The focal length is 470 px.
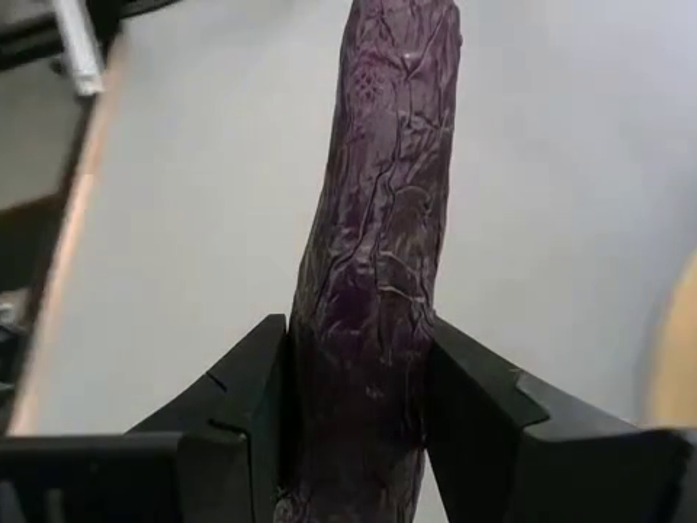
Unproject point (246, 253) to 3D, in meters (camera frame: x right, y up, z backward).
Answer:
(-0.070, 0.005, -0.320)

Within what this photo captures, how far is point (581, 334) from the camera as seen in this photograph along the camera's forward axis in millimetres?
250

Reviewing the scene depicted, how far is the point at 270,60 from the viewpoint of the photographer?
0.436 m

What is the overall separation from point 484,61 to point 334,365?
0.356m

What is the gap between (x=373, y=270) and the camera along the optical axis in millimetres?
82

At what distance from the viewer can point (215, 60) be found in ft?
1.498

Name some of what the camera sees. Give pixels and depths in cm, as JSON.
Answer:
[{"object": "purple vegetable", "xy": [376, 231], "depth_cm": 8.4}]

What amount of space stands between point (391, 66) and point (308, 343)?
2.17 inches

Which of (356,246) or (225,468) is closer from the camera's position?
(225,468)

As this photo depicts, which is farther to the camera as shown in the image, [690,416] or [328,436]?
[690,416]

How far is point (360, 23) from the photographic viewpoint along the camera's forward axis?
93 millimetres

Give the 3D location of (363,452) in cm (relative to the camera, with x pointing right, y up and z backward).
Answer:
(0.3, -3.4, -8.6)

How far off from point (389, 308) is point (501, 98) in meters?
0.312

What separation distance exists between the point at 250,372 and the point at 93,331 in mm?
284

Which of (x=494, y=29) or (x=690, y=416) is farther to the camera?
(x=494, y=29)

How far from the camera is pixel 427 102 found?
92 millimetres

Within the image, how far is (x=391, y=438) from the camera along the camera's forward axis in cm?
8.6

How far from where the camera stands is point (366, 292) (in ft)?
0.270
